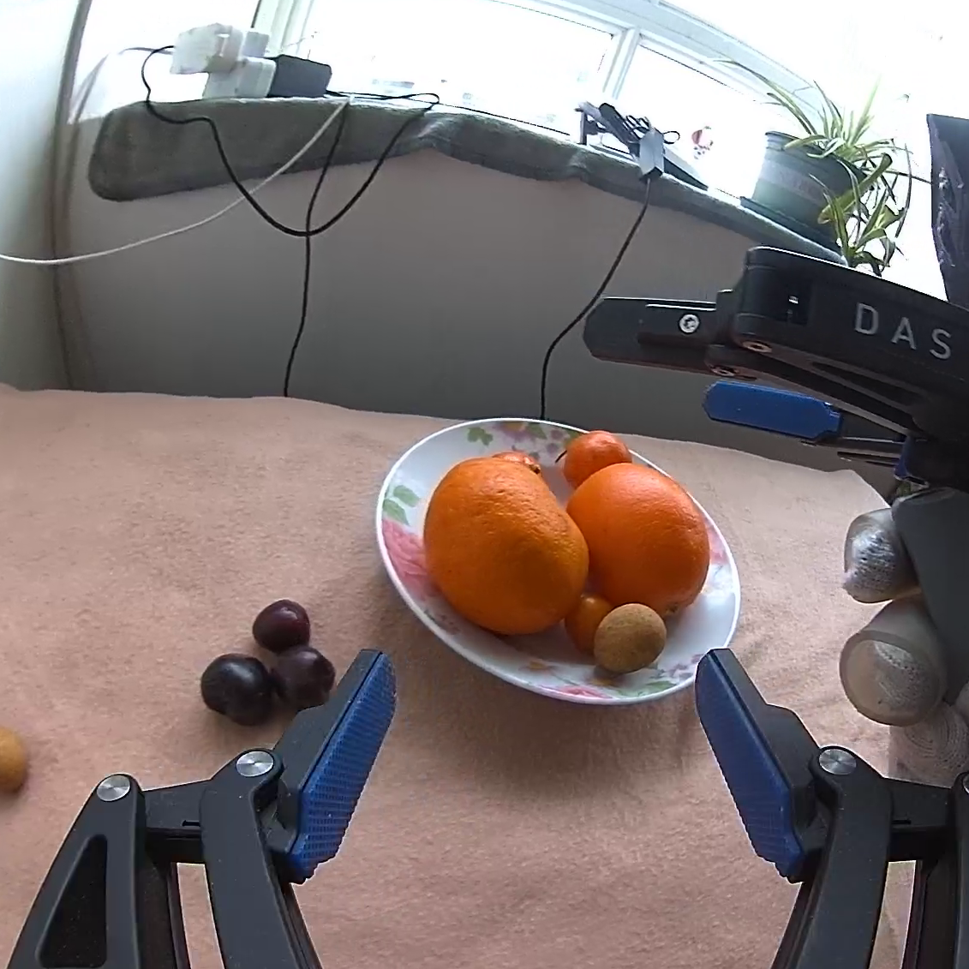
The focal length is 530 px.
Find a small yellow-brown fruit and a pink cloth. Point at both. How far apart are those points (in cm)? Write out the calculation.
Small yellow-brown fruit: pixel (630, 639), depth ≈ 19.5 cm
Pink cloth: pixel (548, 879), depth ≈ 15.2 cm
Offset across the image ≈ 8.5 cm
Depth offset = 19.5 − 15.2 = 4.3 cm
Straight-line distance = √(offset across the image² + depth offset²) = √(8.5² + 4.3²) = 9.5 cm
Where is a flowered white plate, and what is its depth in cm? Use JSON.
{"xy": [539, 662], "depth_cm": 20.1}
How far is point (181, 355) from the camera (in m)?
0.38
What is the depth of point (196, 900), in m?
0.11
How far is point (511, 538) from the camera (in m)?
0.18
